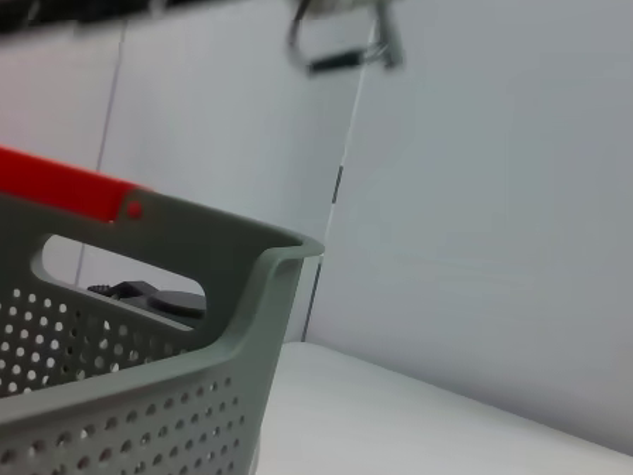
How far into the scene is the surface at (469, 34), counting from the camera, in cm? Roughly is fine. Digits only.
92
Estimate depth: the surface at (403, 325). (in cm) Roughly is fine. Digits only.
96
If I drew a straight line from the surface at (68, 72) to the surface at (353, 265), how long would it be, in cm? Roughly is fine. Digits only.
47
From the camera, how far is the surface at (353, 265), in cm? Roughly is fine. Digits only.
98
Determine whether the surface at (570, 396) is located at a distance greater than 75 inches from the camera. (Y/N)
N
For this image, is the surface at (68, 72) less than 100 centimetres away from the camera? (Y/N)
Y
